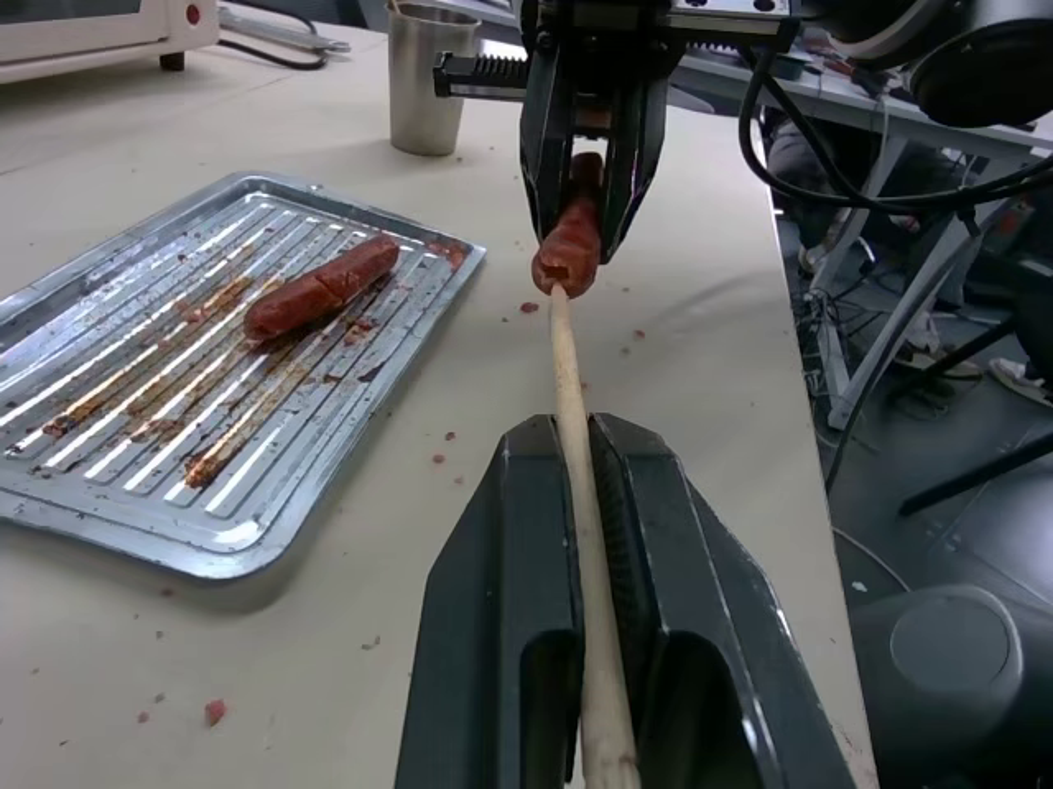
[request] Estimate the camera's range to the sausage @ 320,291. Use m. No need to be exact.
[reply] about 0.27 m
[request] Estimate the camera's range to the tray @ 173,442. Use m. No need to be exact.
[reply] about 0.21 m
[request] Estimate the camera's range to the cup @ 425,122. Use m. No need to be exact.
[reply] about 0.46 m
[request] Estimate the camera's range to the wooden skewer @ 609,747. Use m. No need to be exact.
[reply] about 0.06 m
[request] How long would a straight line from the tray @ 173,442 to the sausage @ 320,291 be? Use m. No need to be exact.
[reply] about 0.09 m
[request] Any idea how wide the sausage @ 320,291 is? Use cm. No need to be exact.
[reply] about 2 cm
